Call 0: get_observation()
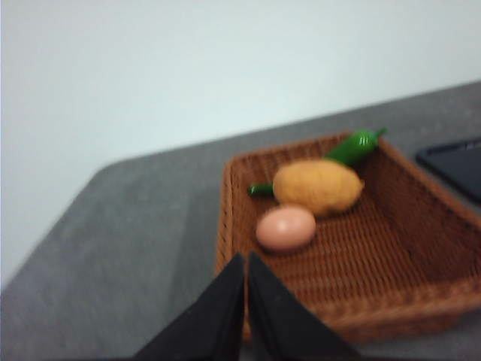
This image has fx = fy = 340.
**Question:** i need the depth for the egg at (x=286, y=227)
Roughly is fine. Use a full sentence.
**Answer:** From where the picture was taken, the egg at (x=286, y=227) is about 32 cm away.

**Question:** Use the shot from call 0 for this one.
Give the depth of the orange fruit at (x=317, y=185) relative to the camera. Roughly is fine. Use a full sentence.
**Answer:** The orange fruit at (x=317, y=185) sits 35 cm from the camera.

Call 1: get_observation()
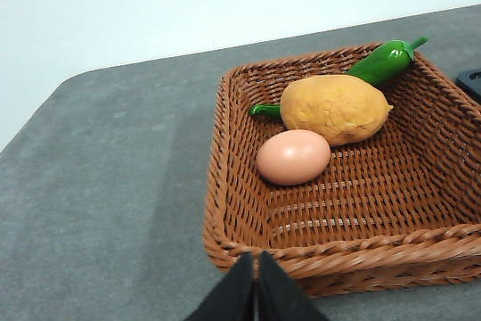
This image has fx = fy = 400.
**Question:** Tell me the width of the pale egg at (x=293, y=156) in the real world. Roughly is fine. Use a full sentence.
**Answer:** The width across the pale egg at (x=293, y=156) works out to 4 cm.

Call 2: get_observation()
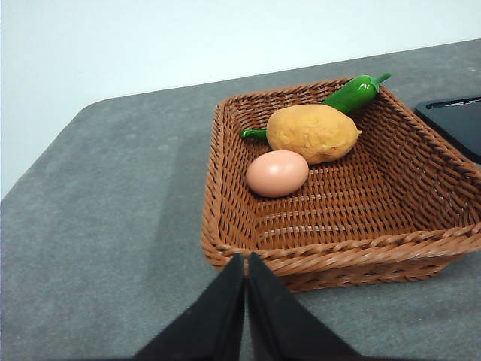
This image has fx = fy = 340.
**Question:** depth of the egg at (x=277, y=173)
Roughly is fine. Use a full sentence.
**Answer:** The camera sees the egg at (x=277, y=173) at a depth of 31 cm.

